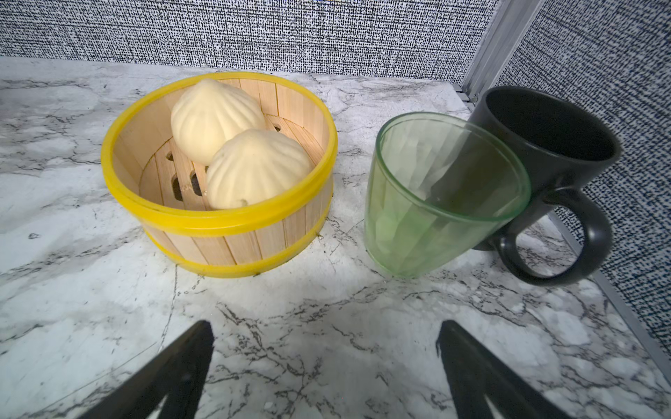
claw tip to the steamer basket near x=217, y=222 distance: 3 in
